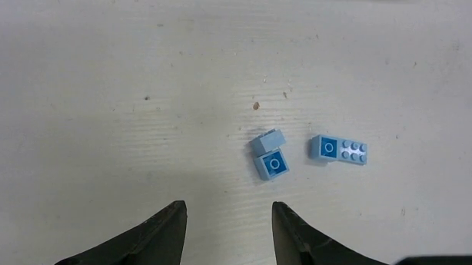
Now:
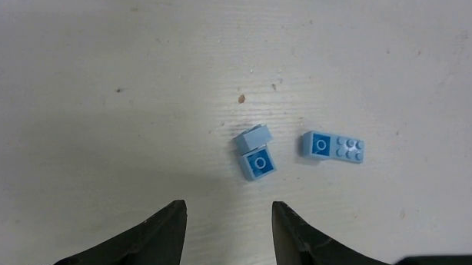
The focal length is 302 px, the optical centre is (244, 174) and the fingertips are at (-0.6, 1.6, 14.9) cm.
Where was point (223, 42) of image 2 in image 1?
[239, 54]
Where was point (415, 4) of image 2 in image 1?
[411, 18]
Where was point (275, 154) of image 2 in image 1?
[287, 156]
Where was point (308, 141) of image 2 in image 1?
[317, 144]
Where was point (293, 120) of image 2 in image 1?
[302, 125]
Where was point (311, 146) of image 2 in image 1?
[320, 148]
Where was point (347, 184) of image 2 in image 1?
[352, 184]
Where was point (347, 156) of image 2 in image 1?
[351, 158]
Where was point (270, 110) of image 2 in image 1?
[281, 116]
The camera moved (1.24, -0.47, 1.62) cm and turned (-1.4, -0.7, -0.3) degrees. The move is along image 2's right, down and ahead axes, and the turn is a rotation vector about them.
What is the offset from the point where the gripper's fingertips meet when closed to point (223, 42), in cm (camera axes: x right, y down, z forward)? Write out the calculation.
Match in image 1: (239, 54)
Lens distortion: small
With the camera's turn undone = (239, 54) rotated by (1.4, 0.7, 0.3) degrees = (243, 45)
Disparity in x = 243 - 223 = 20 px
Pixels from centre = 243 - 244 = -1 px
Depth = (focal length × move right - pixels from centre × move ahead) / disparity = (302 × 1.24 - (-1) × 1.62) / 20 = (374.48 - (-1.62)) / 20 = 376.1 / 20 = 18.8 cm
Right of the camera = (x - centre x) × depth / focal length = (223 - 244) × 18.8 / 302 = -1.3 cm
Down from the camera = (y - centre y) × depth / focal length = (42 - 174) × 18.8 / 302 = -8.2 cm
From the fingertips = (right, down, depth) - fingertips = (-1.3, -8.2, 18.8) - (-0.6, 1.6, 14.9) = (-0.7, -9.8, 3.9) cm
Between the fingers? no
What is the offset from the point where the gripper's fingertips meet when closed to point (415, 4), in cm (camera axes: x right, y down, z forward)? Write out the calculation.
Match in image 1: (411, 18)
Lens distortion: small
With the camera's turn undone = (411, 18) rotated by (1.4, 0.7, 0.3) degrees = (419, 8)
Disparity in x = 419 - 415 = 4 px, too small to triangulate
Estimated depth ≈ 24.5 cm
Right of the camera ≈ 14.1 cm
Down from the camera ≈ -14.1 cm
From the fingertips = (right, down, depth) - fingertips = (14.1, -14.1, 24.5) - (-0.6, 1.6, 14.9) = (14.7, -15.7, 9.6) cm
Between the fingers? no
